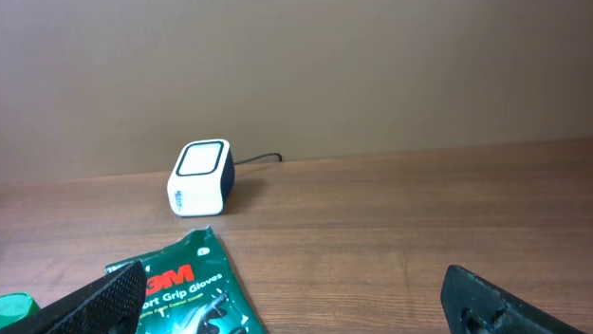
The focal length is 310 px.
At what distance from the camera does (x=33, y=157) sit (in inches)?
27.76

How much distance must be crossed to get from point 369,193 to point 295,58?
27.1cm

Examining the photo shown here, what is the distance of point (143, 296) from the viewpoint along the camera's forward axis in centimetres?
9.5

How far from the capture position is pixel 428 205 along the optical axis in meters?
0.441

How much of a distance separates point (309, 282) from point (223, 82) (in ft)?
1.339

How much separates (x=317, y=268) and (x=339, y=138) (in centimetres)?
31.3

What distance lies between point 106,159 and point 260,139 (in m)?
0.364

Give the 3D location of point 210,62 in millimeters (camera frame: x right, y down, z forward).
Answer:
(-161, -195, 570)

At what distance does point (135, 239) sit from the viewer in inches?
18.11

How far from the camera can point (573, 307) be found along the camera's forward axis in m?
0.276

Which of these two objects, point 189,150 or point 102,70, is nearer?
point 189,150

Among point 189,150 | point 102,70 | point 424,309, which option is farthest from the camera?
point 102,70

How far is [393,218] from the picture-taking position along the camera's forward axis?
0.424 m

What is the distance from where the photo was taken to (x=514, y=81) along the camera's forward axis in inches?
20.98

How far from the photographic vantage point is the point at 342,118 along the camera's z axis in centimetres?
59.3

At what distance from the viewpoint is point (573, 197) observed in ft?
1.362

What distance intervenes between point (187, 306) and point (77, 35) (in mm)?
559

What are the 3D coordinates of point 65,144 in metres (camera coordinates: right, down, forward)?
(-0.519, -0.050, 0.682)

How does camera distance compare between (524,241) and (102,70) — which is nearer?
(524,241)

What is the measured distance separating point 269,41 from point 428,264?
43.3 centimetres

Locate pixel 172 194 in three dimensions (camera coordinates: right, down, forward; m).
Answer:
(-0.195, 0.044, 0.482)

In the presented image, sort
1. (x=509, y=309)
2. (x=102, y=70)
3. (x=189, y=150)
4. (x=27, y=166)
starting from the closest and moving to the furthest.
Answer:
(x=509, y=309) < (x=189, y=150) < (x=102, y=70) < (x=27, y=166)

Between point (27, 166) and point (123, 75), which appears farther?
point (27, 166)
